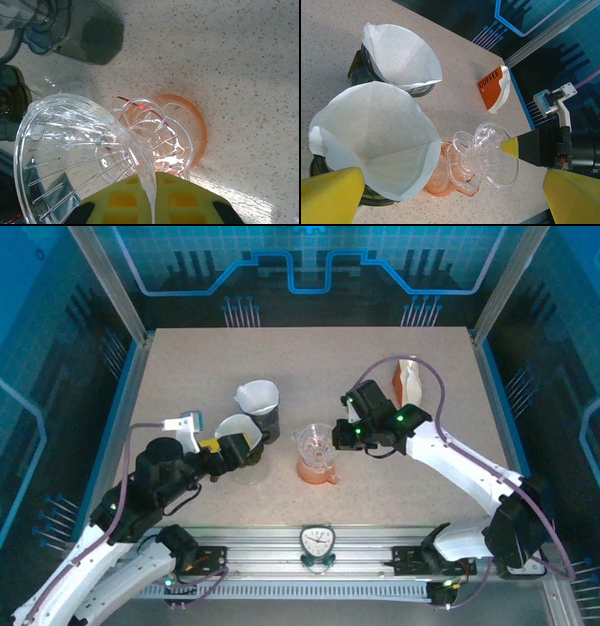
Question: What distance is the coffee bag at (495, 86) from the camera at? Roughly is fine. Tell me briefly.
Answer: It's about 0.61 metres away.

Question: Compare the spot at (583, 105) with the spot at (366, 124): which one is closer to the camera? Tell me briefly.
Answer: The spot at (366, 124) is closest.

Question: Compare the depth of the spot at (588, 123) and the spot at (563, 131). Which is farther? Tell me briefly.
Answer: Probably the spot at (588, 123).

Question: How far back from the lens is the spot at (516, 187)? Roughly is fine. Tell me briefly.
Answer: Somewhere near 0.55 metres.

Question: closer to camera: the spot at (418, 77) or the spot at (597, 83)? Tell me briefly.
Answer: The spot at (418, 77) is closer to the camera.

